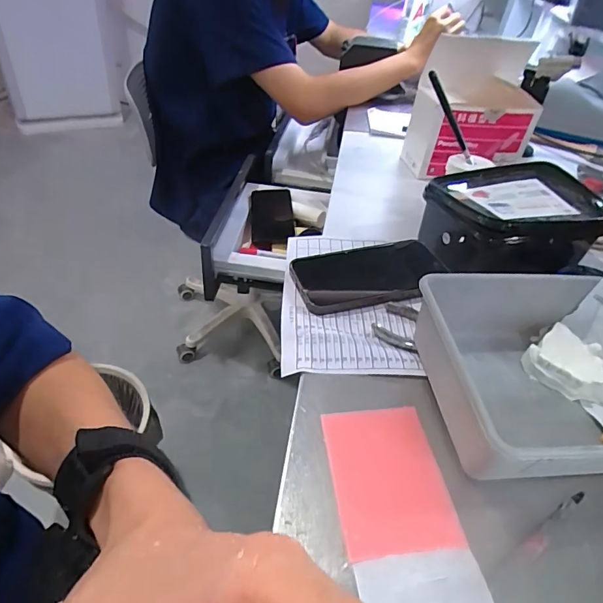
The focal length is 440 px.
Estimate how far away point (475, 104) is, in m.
0.590
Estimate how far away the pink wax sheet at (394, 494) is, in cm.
30.5
